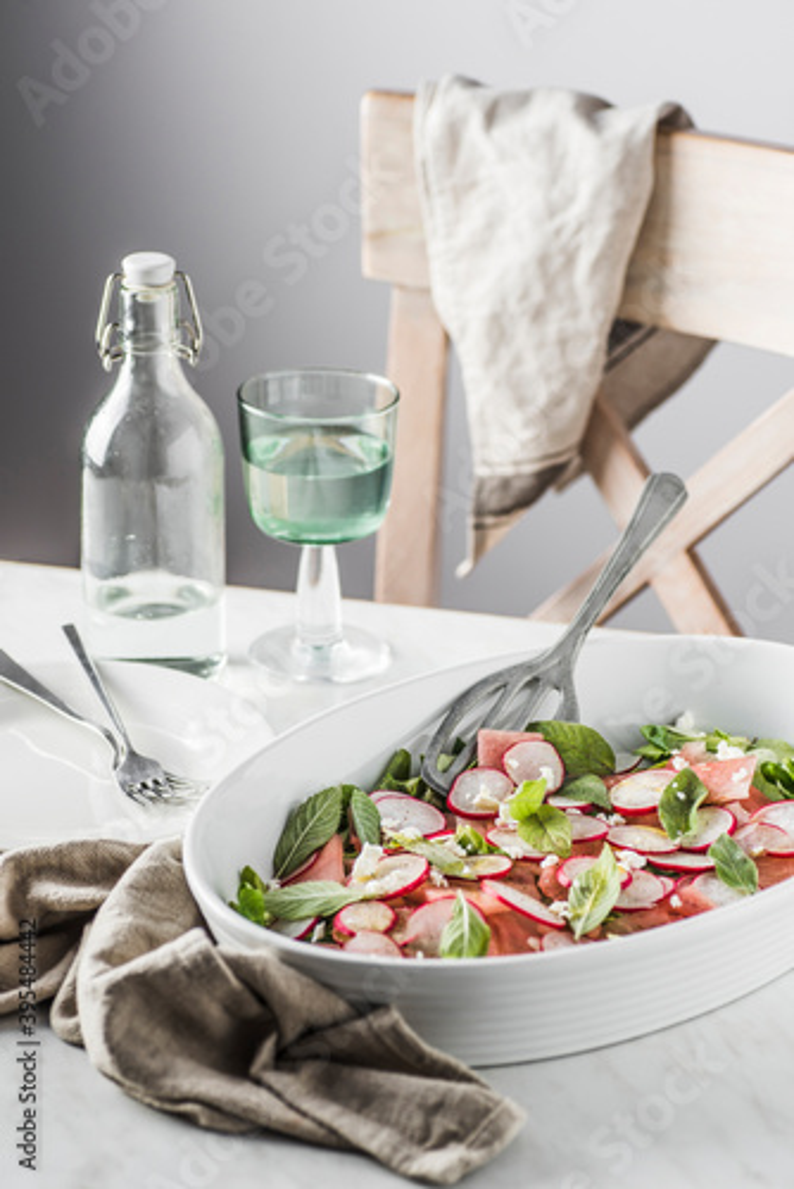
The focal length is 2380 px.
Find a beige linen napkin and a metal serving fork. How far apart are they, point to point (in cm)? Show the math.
Beige linen napkin: at (538, 277), depth ≈ 146.5 cm
Metal serving fork: at (557, 659), depth ≈ 111.2 cm
Gap across the image ≈ 22.6 cm
Depth gap = 146.5 - 111.2 = 35.3 cm
Straight-line distance = sqrt(gap across the image^2 + depth gap^2) = sqrt(22.6^2 + 35.3^2) = 41.9 cm
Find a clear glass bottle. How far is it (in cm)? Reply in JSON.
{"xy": [153, 481], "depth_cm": 119.7}
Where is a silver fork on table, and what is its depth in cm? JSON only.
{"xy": [129, 759], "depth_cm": 111.9}
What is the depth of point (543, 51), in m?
1.956
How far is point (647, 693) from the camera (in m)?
1.136
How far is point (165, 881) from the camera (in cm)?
99.7
